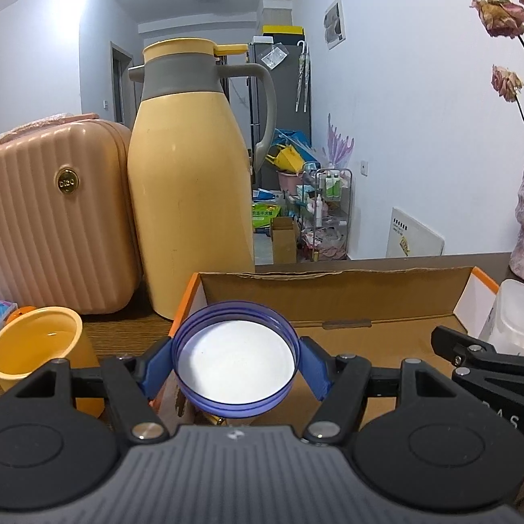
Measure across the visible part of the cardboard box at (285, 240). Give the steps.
True span: about 17.2 cm
Endpoints: (271, 240), (296, 240)
Apparent span = 296 - 271 = 25 px
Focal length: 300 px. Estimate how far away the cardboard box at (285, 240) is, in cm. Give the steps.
Distance from the camera = focal length * true span / apparent span = 300 * 17.2 / 25 = 206.4 cm
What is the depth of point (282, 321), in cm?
15.4
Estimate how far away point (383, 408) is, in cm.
21.2
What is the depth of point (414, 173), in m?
1.095
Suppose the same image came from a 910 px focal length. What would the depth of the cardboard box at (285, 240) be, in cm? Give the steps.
Distance from the camera = focal length * true span / apparent span = 910 * 17.2 / 25 = 626.1 cm
